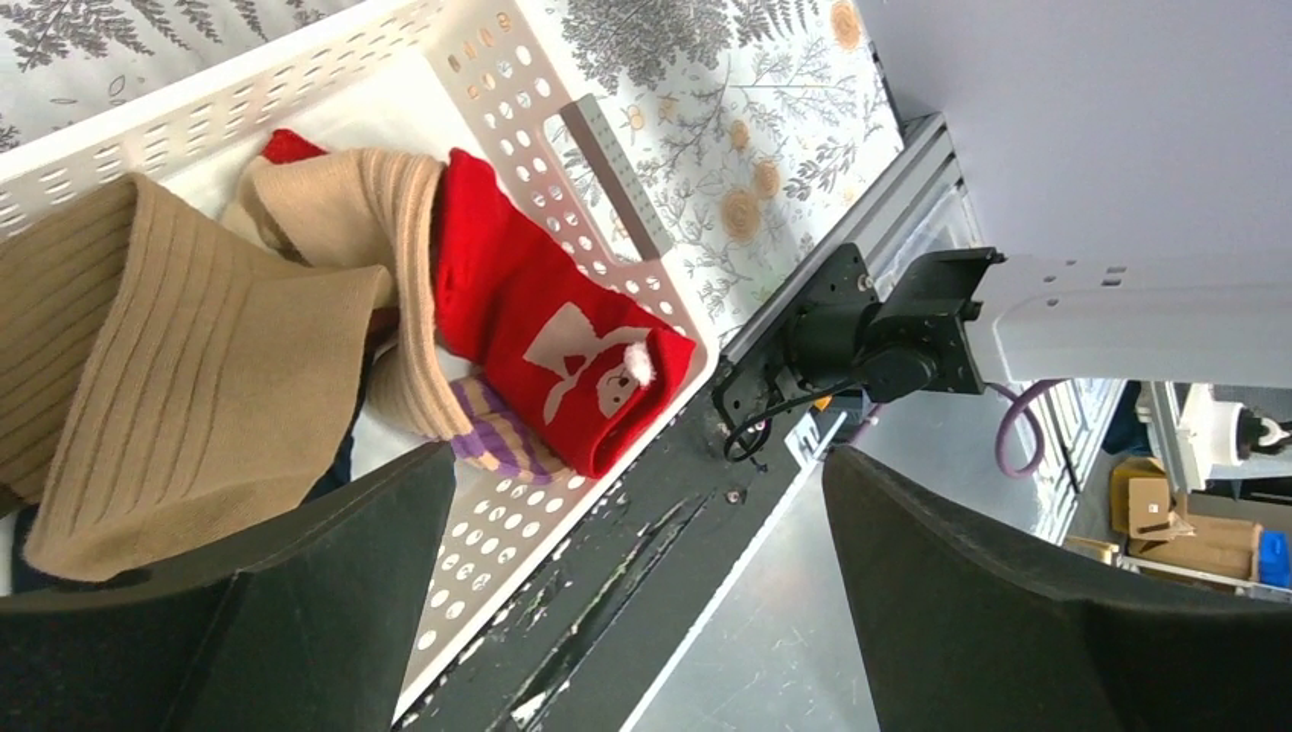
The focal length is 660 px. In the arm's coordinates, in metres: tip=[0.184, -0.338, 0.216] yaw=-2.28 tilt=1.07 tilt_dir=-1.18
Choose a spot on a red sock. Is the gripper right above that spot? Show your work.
Red sock: pixel (585, 359)
Spot straight below the gripper: (364, 421)
Error right in the image ≈ 0.087 m
Error up in the image ≈ 0.030 m
Image right, in the arm's axes = (cos(yaw), sin(yaw)) = (cos(-2.28), sin(-2.28)) = (-0.651, -0.759)
Image up, in the arm's axes = (-sin(yaw), cos(yaw)) = (0.759, -0.651)
Move = error right × image right + error up × image up = 0.087 × (-0.651, -0.759) + 0.030 × (0.759, -0.651) = (-0.034, -0.086) m
Target = tip + move = (0.184, -0.338) + (-0.034, -0.086) = (0.150, -0.424) m
Distance to move = √((-0.034)² + (-0.086)²) = 0.092 m
Lined up (within 0.02 m)? 0.092 ≥ 0.02, so no
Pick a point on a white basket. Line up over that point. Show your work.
White basket: pixel (428, 77)
Spot straight below the gripper: (364, 421)
Error right in the image ≈ 0.024 m
Error up in the image ≈ 0.170 m
Image right, in the arm's axes = (cos(yaw), sin(yaw)) = (cos(-2.28), sin(-2.28)) = (-0.651, -0.759)
Image up, in the arm's axes = (-sin(yaw), cos(yaw)) = (0.759, -0.651)
Move = error right × image right + error up × image up = 0.024 × (-0.651, -0.759) + 0.170 × (0.759, -0.651) = (0.113, -0.129) m
Target = tip + move = (0.184, -0.338) + (0.113, -0.129) = (0.297, -0.467) m
Distance to move = √(0.113² + (-0.129)²) = 0.171 m
Lined up before moving (within 0.02 m)? 0.171 ≥ 0.02, so no
